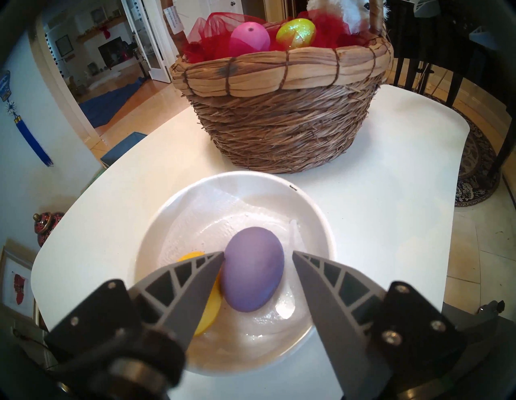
Question: How wide do my fingers need to spread to hold the purple easter egg? Reply in plain English.
Answer: It's about 1.5 inches across.

Question: Based on this photo, what's the distance between the low white bowl at pixel (308, 213) and the purple easter egg at pixel (253, 274)? Reply in plain English.
Answer: That's roughly 2.4 inches.

Question: How much distance separates the camera from the low white bowl? Reply in plain English.
Answer: Looks like 5.6 inches.

Question: Find the distance between the purple easter egg and the camera. Reply in plain English.
Answer: Looks like 4.3 inches.

